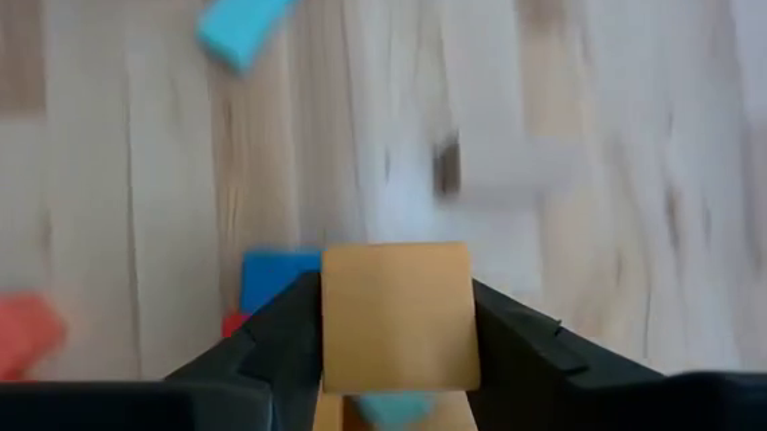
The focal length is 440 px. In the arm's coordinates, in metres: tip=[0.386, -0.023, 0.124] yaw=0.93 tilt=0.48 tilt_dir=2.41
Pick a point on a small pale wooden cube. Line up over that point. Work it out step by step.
Small pale wooden cube: at (396, 286)
Where the gripper would land: (387, 289)
Offset right in the picture ≈ -0.002 m
Offset up in the picture ≈ 0.002 m
Picture right, in the arm's axes = (cos(yaw), sin(yaw)) = (cos(0.93), sin(0.93)) = (0.598, 0.802)
Picture up, in the arm's axes = (-sin(yaw), cos(yaw)) = (-0.802, 0.598)
Move = offset right · picture right + offset up · picture up = -0.002 · (0.598, 0.802) + 0.002 · (-0.802, 0.598) = (-0.003, 0.000) m
Goal = tip + move = (0.386, -0.023) + (-0.003, 0.000) = (0.383, -0.023) m
Length of the move = √((-0.003)² + 0.000²) = 0.003 m
Already lined up (within 0.02 m)? 0.003 < 0.02, so yes
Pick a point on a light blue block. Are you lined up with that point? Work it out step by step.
Light blue block: at (247, 10)
Where the gripper would land: (387, 289)
Offset right in the picture ≈ -0.057 m
Offset up in the picture ≈ 0.138 m
Picture right, in the arm's axes = (cos(yaw), sin(yaw)) = (cos(0.93), sin(0.93)) = (0.598, 0.802)
Picture up, in the arm's axes = (-sin(yaw), cos(yaw)) = (-0.802, 0.598)
Move = offset right · picture right + offset up · picture up = -0.057 · (0.598, 0.802) + 0.138 · (-0.802, 0.598) = (-0.145, 0.037) m
Goal = tip + move = (0.386, -0.023) + (-0.145, 0.037) = (0.241, 0.014) m
Length of the move = √((-0.145)² + 0.037²) = 0.150 m
Lined up (within 0.02 m)? 0.150 ≥ 0.02, so no
